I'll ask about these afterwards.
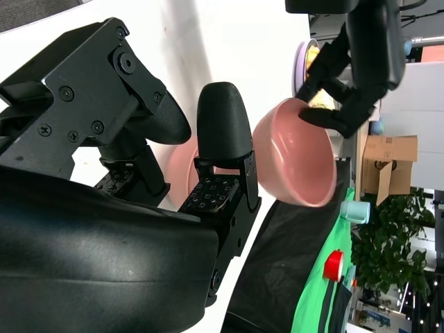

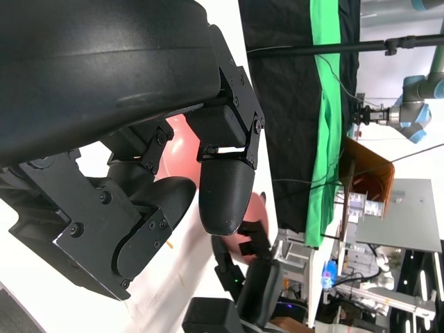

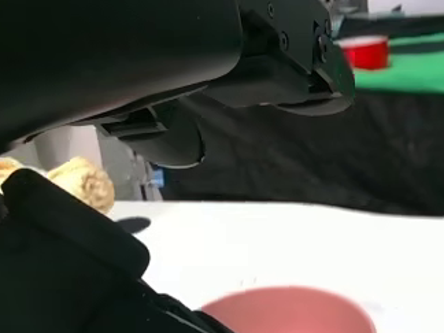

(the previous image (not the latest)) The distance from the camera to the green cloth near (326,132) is 2.9 ft.
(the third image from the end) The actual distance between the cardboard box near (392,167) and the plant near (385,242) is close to 6.7 ft.
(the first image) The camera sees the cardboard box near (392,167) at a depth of 6.0 ft.
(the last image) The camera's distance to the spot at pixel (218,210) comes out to 2.1 ft.
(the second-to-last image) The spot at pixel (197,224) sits 1.5 ft from the camera.
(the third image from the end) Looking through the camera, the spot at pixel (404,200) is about 10.7 ft away.
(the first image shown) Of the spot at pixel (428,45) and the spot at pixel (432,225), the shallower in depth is the spot at pixel (428,45).
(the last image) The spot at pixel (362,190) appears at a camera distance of 2.8 ft.
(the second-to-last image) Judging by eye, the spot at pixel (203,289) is 1.6 ft from the camera.
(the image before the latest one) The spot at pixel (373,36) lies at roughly 4.7 ft from the camera.
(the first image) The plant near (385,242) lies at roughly 11.2 ft from the camera.
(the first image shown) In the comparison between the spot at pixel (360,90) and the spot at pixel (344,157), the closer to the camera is the spot at pixel (360,90).
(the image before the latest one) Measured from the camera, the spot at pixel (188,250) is 1.5 ft away.
